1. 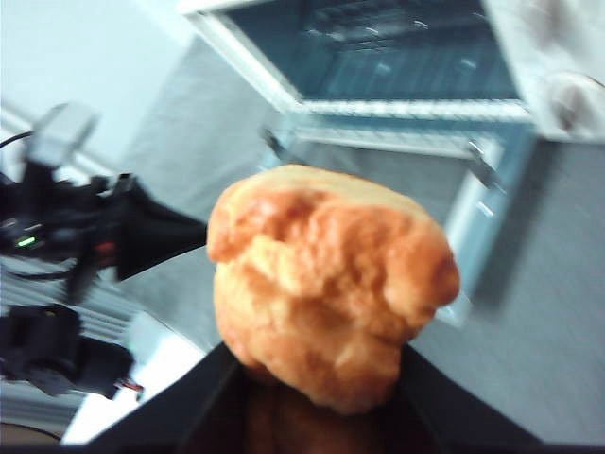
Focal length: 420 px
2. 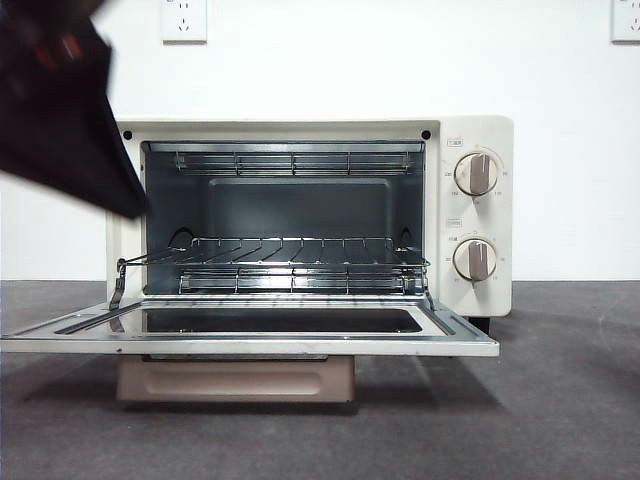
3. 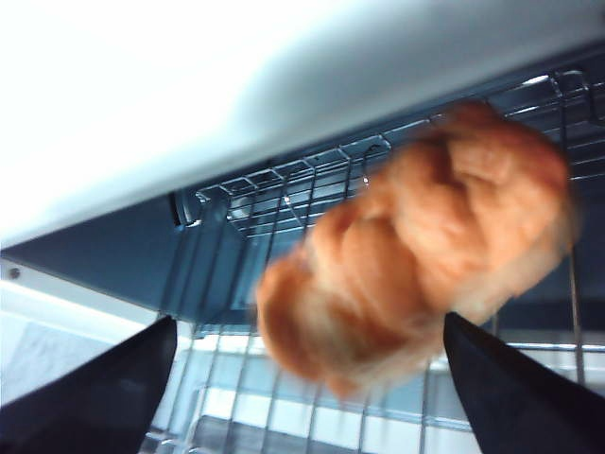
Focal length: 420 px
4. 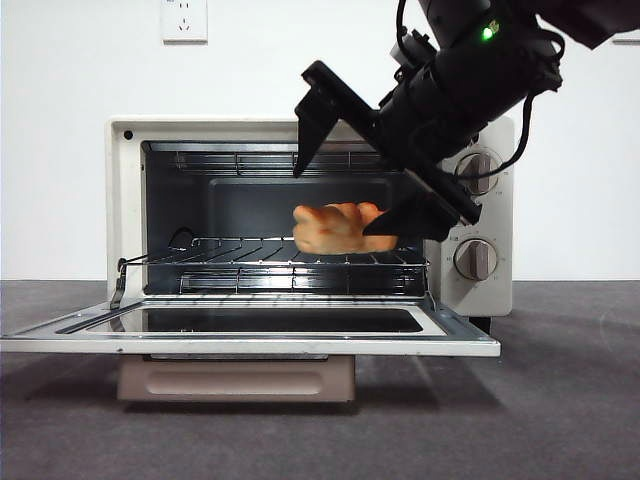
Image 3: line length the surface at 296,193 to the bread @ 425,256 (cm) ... 19
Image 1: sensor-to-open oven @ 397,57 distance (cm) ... 48
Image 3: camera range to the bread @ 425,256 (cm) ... 12
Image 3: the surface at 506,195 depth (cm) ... 12
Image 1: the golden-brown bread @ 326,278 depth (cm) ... 8
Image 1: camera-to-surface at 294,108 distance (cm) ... 50
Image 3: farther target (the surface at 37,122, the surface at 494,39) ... surface at 37,122
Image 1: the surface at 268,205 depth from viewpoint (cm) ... 8
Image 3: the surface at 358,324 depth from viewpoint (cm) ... 13
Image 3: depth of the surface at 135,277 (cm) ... 26
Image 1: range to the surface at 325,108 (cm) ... 47
